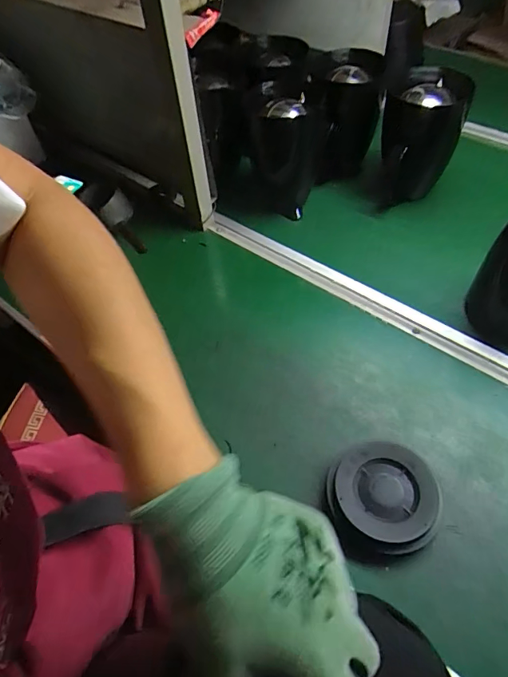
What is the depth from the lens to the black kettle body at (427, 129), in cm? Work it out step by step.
Opposite edges: (437, 66), (390, 208)
Actual size across the line of sight ≈ 25.8 cm
Size in pixels = √((437 − 390)² + (208 − 66)²) = 150 px
Focal length ≈ 450 px
Distance = focal length × actual size ÷ size in pixels = 450 × 25.8 ÷ 150 = 77.4 cm
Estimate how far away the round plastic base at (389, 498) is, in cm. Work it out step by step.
Opposite edges: (325, 500), (441, 500)
Actual size across the line of sight ≈ 12.6 cm
Size in pixels = 441 − 325 = 116 px
Distance = focal length × actual size ÷ size in pixels = 450 × 12.6 ÷ 116 = 48.9 cm
